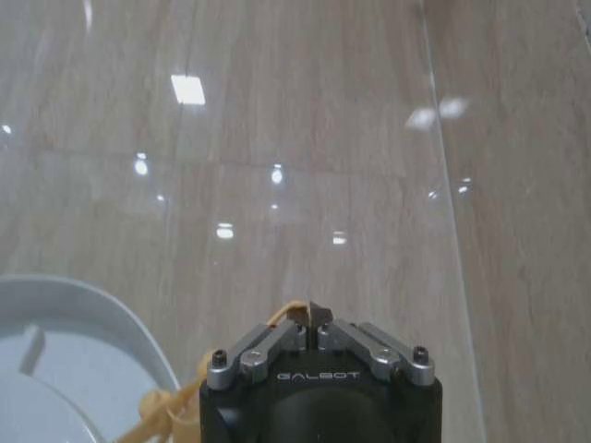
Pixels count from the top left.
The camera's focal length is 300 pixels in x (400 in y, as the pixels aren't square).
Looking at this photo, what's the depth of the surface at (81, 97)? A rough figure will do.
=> ~0.53 m
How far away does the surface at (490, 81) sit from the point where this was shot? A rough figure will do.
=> ~0.45 m
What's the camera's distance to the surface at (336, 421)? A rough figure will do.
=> ~0.11 m
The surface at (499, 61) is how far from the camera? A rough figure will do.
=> ~0.44 m
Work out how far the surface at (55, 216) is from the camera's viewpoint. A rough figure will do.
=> ~0.47 m
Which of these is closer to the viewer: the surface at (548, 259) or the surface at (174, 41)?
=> the surface at (548, 259)
